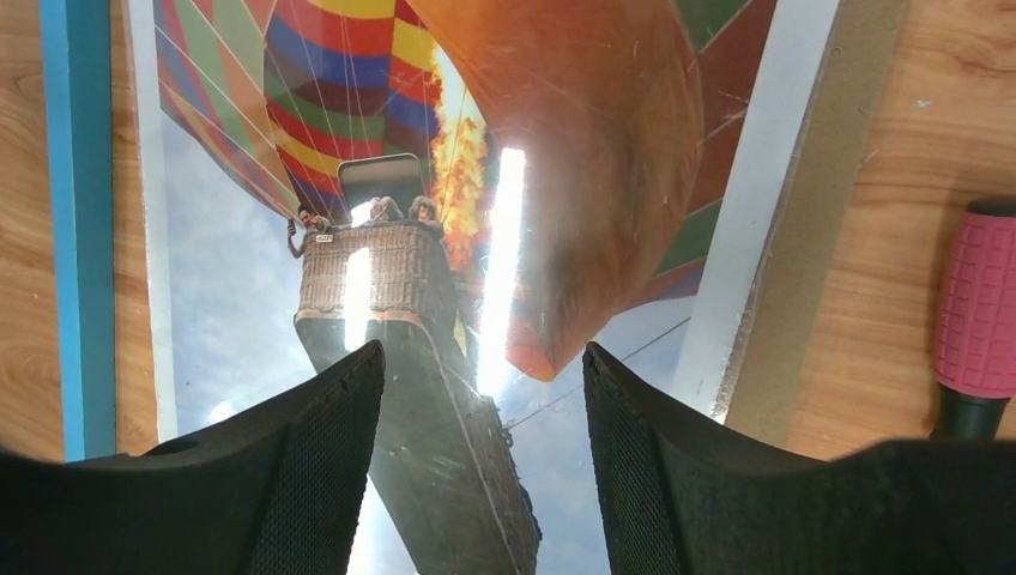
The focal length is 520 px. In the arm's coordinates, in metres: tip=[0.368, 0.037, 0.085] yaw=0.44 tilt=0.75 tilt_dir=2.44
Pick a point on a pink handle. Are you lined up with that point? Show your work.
Pink handle: at (975, 365)
Going straight down, the gripper lands at: (544, 306)
Error right in the picture ≈ 0.130 m
Error up in the picture ≈ -0.001 m
Picture right, in the arm's axes = (cos(yaw), sin(yaw)) = (cos(0.44), sin(0.44)) = (0.905, 0.426)
Picture up, in the arm's axes = (-sin(yaw), cos(yaw)) = (-0.426, 0.905)
Move = error right · picture right + error up · picture up = 0.130 · (0.905, 0.426) + (-0.001) · (-0.426, 0.905) = (0.118, 0.054) m
Goal = tip + move = (0.368, 0.037) + (0.118, 0.054) = (0.486, 0.091) m
Length of the move = √(0.118² + 0.054²) = 0.130 m
Lined up (within 0.02 m)? 0.130 ≥ 0.02, so no
